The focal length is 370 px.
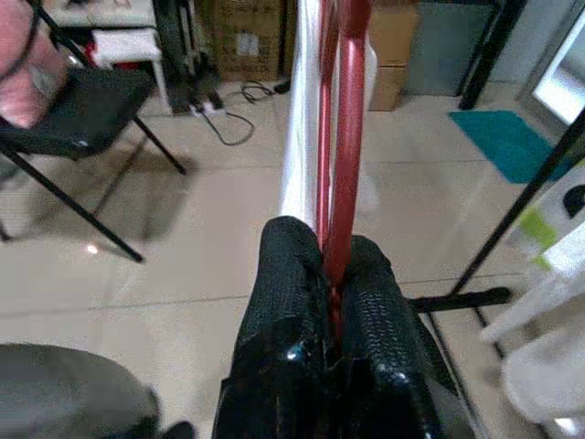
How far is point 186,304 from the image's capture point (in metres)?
0.934

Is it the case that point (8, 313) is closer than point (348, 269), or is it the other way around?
point (348, 269)

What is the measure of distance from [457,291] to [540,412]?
1.126ft

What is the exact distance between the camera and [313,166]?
13.2 centimetres

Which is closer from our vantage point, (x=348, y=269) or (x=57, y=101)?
(x=348, y=269)

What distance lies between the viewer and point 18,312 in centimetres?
91.0

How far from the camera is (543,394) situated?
22.99 inches

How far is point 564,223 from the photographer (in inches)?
27.27

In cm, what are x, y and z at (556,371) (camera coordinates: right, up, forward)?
(40.9, -24.2, 56.5)

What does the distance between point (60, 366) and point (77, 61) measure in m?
1.023

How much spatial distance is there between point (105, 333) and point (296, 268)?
0.965m

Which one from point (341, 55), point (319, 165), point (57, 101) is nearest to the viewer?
point (341, 55)

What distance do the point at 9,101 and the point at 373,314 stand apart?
1.009 metres

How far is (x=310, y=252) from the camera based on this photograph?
0.244 feet

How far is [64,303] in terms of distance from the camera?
928 millimetres

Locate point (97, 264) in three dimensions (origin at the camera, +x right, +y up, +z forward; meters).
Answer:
(-0.540, -0.137, 1.012)

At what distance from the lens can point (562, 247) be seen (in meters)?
0.423

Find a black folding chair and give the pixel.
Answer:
(82, 101)

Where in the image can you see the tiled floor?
(184, 229)
